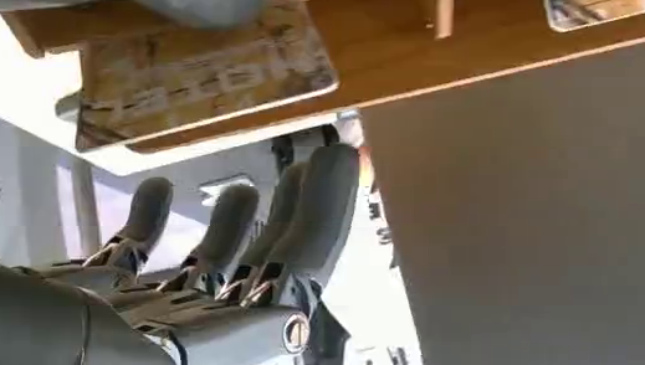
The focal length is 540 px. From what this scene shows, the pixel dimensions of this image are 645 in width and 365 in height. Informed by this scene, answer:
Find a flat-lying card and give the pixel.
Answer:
(205, 75)

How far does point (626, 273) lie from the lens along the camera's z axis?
0.820ft

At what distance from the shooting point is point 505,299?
0.252 m

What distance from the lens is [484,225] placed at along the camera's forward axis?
26.4 centimetres

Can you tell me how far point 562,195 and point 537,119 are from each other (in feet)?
0.134

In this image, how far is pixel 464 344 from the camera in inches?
9.73

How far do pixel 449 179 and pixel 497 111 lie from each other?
0.045 metres

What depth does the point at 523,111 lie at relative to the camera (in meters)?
0.283

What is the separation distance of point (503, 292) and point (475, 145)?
0.240ft

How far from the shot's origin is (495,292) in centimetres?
25.3

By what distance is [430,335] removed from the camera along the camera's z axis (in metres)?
0.249

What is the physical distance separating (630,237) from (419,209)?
92mm

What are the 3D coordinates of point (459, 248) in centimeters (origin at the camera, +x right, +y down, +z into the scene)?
(6.3, 3.1, 26.2)

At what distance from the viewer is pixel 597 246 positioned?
0.256 metres

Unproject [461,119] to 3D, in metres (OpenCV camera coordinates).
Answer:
(0.070, -0.032, 0.285)
